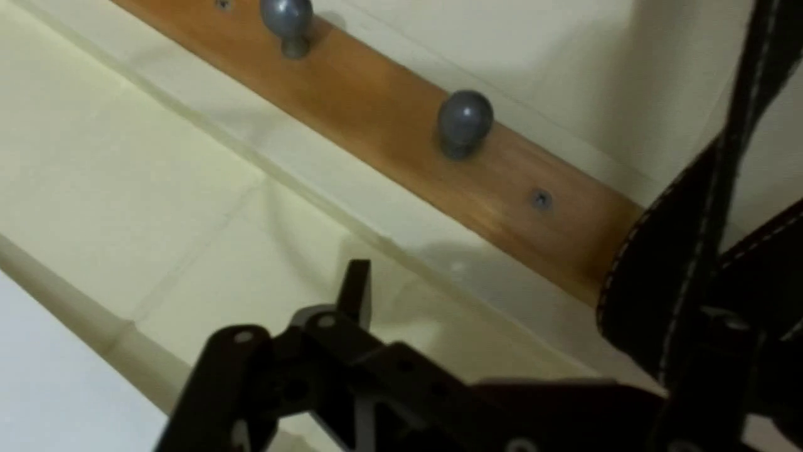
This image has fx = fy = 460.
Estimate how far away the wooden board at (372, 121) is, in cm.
20.0
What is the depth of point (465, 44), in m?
0.252
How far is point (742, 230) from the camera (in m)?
0.224
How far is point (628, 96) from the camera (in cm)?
24.9
